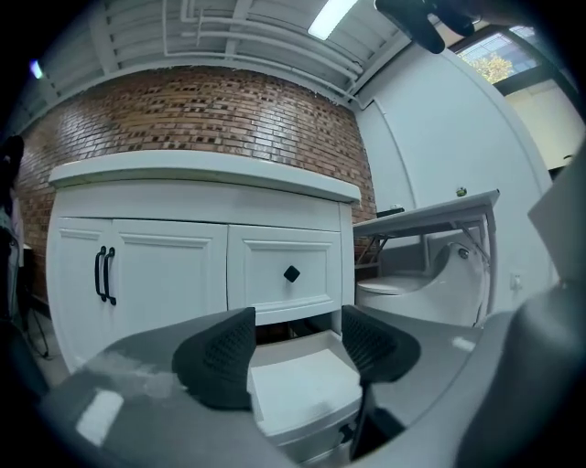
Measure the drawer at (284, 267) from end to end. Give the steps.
True size: about 21.3 cm
Edges: (284, 228), (284, 321)
Size in the image = 321 - 228 = 93 px
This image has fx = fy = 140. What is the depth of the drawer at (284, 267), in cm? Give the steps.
Depth = focal length * true size / size in the image = 140 * 21.3 / 93 = 32.1 cm
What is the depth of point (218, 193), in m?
0.272
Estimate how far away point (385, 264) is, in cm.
104.2
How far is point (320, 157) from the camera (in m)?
0.994
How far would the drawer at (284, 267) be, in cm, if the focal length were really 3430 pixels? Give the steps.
Depth = focal length * true size / size in the image = 3430 * 21.3 / 93 = 785.6 cm
